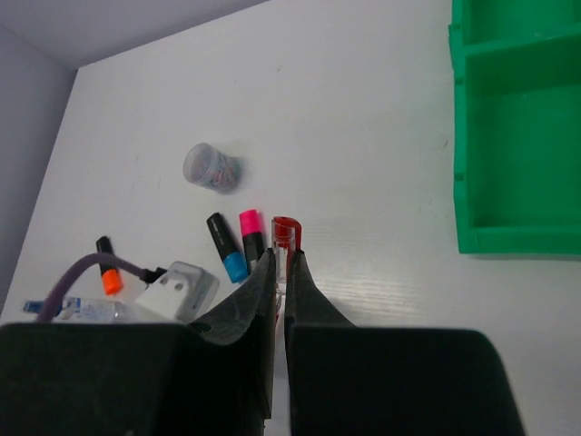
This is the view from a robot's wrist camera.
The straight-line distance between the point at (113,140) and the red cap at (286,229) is 661 millimeters.
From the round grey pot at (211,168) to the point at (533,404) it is 412 millimeters.
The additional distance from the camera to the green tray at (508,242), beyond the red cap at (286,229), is 163 millimeters.
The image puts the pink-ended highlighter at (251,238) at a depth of 448 millimeters.
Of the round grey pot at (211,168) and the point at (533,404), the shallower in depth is the point at (533,404).
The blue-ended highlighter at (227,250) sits 460 millimeters from the camera.
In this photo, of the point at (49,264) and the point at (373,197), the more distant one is the point at (49,264).
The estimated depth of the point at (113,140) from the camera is 678 millimeters.
